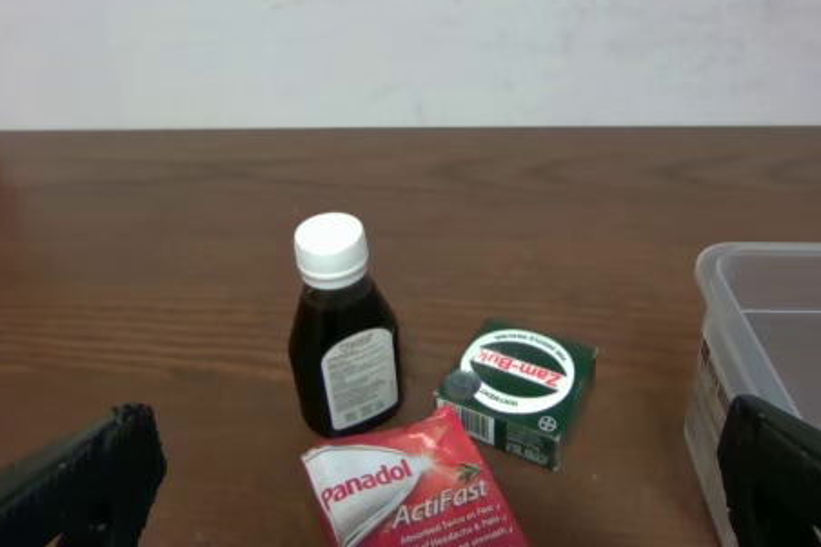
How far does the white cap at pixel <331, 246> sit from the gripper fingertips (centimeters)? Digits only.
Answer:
15.5
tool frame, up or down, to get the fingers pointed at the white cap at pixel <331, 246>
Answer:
down
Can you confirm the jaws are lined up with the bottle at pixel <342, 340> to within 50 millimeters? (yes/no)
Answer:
No.
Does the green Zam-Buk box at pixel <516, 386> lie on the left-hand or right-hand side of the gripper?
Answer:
right
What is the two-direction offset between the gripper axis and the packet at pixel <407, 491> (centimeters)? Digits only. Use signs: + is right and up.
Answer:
-0.7, -12.1
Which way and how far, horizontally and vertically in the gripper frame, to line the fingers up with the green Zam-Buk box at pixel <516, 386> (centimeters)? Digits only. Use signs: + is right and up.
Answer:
4.3, -12.2
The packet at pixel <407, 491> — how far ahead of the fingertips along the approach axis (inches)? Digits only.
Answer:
3.4
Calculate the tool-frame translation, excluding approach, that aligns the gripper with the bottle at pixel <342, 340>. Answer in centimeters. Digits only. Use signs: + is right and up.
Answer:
-3.7, -8.8
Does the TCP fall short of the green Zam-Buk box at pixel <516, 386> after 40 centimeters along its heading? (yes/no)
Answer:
No.
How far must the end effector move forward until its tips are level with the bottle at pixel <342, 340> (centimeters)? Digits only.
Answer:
13.8
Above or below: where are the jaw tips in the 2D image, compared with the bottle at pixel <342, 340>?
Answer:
Below.
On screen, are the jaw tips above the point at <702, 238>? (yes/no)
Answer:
No.
